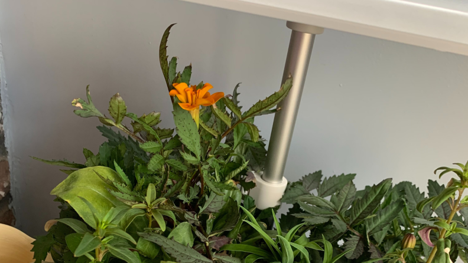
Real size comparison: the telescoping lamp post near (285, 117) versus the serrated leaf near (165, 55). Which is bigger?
the telescoping lamp post
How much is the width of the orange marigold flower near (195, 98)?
approximately 0.040 m
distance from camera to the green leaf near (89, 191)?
approximately 0.340 m
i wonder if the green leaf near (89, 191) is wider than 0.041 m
yes
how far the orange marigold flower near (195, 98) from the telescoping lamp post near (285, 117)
approximately 0.126 m
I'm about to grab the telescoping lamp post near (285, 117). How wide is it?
approximately 0.021 m
